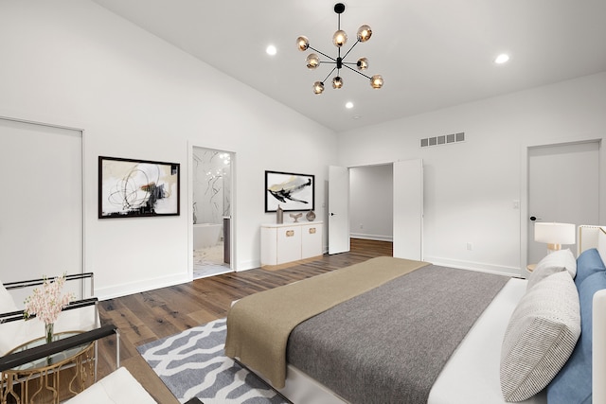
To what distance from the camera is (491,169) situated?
180 inches

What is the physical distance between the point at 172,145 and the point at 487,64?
446 centimetres

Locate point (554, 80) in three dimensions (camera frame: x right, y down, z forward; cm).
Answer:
(359, -173, 398)

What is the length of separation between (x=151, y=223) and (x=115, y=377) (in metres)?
2.98

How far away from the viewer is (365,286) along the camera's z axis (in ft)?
7.32

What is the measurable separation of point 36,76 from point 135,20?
1.37 metres

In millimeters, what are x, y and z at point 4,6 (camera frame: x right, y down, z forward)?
(-3052, -2002, 2854)

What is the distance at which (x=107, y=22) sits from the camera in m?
3.49

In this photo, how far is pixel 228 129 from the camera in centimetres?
469

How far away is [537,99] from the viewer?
4184 millimetres

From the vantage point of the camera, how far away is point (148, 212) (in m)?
3.82

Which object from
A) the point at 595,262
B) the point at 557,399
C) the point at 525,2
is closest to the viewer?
the point at 557,399

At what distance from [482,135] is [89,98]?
5721mm

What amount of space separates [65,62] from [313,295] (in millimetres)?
3784

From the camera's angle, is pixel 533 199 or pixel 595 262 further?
pixel 533 199

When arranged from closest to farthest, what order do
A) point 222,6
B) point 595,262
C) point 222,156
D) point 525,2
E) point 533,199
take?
point 595,262, point 525,2, point 222,6, point 533,199, point 222,156

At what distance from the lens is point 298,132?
589 centimetres

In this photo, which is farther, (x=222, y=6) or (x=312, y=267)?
(x=312, y=267)

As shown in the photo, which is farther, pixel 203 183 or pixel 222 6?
pixel 203 183

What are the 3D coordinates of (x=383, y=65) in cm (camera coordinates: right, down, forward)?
(115, -193, 396)

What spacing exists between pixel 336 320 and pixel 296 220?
4118 millimetres

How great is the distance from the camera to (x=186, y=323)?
2789 millimetres

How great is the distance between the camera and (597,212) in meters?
3.86
